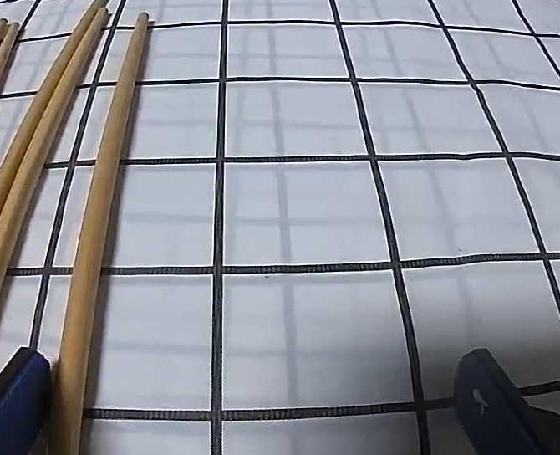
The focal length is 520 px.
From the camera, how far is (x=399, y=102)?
17.3cm

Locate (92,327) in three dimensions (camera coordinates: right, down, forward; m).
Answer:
(-0.046, 0.025, 0.120)

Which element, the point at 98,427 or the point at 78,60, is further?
the point at 78,60

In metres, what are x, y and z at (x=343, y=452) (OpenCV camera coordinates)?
(0.014, 0.049, 0.105)

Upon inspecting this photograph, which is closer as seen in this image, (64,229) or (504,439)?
(504,439)

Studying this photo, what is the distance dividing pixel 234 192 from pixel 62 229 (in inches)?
2.01

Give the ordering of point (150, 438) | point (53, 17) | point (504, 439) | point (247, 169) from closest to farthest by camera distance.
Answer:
point (504, 439) → point (150, 438) → point (247, 169) → point (53, 17)

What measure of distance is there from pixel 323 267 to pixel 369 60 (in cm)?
9.4

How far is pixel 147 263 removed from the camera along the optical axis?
0.132m

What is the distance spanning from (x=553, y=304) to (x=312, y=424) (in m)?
0.075

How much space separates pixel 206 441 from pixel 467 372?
2.31 inches

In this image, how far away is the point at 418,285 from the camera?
0.130 m

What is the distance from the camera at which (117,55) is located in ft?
0.608

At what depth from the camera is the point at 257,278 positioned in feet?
0.430

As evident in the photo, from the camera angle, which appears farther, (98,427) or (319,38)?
(319,38)

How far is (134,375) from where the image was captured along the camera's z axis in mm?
114

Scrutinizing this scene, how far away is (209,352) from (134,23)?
0.484 ft

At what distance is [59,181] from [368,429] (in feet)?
0.370

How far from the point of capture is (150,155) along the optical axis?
15.5cm

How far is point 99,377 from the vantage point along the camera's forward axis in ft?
0.370

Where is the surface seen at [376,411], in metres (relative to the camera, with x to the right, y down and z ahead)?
(0.022, 0.042, 0.111)

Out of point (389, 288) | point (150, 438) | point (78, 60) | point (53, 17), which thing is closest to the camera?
point (150, 438)

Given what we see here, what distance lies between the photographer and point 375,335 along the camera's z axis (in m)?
0.122
